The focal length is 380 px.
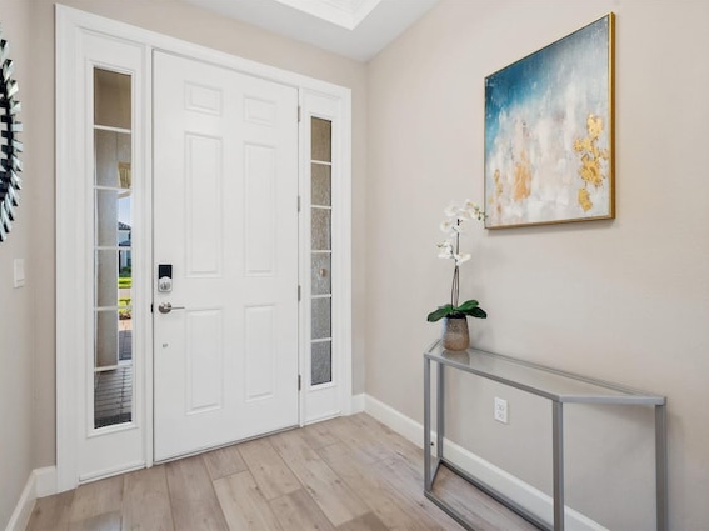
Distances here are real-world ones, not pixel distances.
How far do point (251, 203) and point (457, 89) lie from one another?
4.59 ft

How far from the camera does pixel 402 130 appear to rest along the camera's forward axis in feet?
8.24

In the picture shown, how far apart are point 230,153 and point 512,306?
185 cm

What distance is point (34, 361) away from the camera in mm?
1866

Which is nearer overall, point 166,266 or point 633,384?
point 633,384

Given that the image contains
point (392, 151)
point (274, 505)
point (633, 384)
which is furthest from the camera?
point (392, 151)

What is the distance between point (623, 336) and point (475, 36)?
5.29 feet

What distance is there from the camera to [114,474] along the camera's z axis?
6.67 feet

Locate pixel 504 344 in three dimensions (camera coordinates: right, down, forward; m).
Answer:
(0.73, 0.38, 1.82)

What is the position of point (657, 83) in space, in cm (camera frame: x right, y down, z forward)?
(104, -62, 127)

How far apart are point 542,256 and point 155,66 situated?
7.45 ft

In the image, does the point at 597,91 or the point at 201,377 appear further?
the point at 201,377

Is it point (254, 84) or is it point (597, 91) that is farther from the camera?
point (254, 84)

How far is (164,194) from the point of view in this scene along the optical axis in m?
2.16

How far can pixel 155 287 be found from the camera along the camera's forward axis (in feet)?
7.05

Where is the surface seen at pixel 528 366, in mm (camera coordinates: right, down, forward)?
(756, 441, 1626)

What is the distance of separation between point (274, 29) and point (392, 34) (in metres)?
0.77

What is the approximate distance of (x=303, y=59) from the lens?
261cm

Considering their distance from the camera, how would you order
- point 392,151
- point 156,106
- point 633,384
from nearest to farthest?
point 633,384, point 156,106, point 392,151

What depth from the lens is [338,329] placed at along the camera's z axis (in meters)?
2.77

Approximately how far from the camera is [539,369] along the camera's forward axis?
159 cm

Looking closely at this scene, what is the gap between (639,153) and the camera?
131 centimetres

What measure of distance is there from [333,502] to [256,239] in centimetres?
155
